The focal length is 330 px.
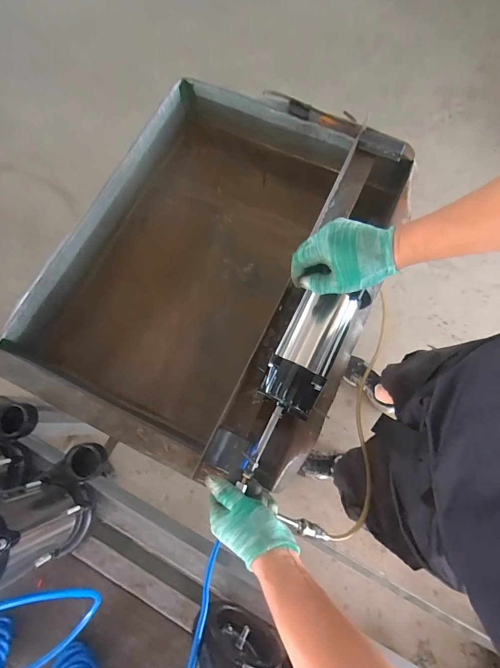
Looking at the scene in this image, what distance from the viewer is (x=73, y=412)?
561 millimetres

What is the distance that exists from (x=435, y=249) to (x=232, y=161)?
0.666m

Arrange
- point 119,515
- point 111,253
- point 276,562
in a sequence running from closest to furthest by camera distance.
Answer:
point 276,562, point 119,515, point 111,253

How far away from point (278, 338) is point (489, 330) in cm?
122.4

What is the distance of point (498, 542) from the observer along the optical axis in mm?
222

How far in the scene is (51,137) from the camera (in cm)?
172.6

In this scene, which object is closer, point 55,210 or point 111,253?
point 111,253

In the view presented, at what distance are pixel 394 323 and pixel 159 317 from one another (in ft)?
3.249

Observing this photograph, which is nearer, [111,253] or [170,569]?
[170,569]

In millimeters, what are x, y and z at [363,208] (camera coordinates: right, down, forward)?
(289, -317, 834)

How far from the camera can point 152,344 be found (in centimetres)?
82.8

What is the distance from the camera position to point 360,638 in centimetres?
30.8

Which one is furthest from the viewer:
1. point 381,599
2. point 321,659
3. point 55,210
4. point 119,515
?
point 55,210

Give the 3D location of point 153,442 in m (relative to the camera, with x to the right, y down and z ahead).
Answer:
(-0.157, 0.179, 0.540)

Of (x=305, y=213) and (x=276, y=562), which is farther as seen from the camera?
(x=305, y=213)

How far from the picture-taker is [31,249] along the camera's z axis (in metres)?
1.617

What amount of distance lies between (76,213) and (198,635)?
1.862 m

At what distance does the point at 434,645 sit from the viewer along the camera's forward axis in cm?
107.2

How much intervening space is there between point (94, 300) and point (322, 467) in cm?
89.7

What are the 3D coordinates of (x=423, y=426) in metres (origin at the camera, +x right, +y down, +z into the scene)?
(0.216, 0.115, 0.401)

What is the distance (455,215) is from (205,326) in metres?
0.582

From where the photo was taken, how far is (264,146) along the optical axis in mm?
815

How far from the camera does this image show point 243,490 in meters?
0.446
